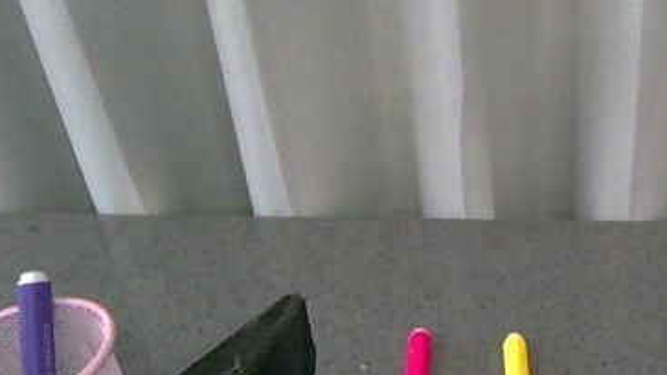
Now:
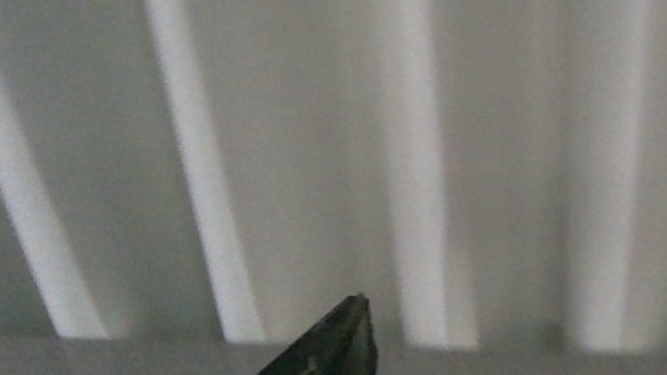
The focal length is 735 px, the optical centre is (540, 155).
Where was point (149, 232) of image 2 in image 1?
[182, 108]
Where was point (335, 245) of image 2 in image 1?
[357, 115]
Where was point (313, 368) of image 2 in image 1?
on the gripper
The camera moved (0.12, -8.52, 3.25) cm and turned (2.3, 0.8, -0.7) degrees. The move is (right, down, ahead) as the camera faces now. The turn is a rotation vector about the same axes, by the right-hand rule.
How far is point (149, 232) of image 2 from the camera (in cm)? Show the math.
Match in image 1: (182, 108)
Lens distortion: small
Without the rotation = (182, 108) rotated by (-2.3, -0.8, 0.7) degrees = (170, 133)
Parallax in y = 133 - 232 = -99 px
Pixels from centre = 133 - 155 = -22 px
Depth = (focal length * move down - pixels from centre * move ahead) / parallax = (735 * (-8.52) - (-22) * 3.25) / (-99) = (-6262.2 - (-71.5)) / (-99) = -6190.7 / (-99) = 62.5 cm
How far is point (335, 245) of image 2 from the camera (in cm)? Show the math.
Match in image 1: (357, 115)
Lens distortion: small
Without the rotation = (357, 115) rotated by (-2.3, -0.8, 0.7) degrees = (347, 142)
Parallax in y = 142 - 245 = -103 px
Pixels from centre = 142 - 155 = -13 px
Depth = (focal length * move down - pixels from centre * move ahead) / parallax = (735 * (-8.52) - (-13) * 3.25) / (-103) = (-6262.2 - (-42.25)) / (-103) = -6219.95 / (-103) = 60.4 cm
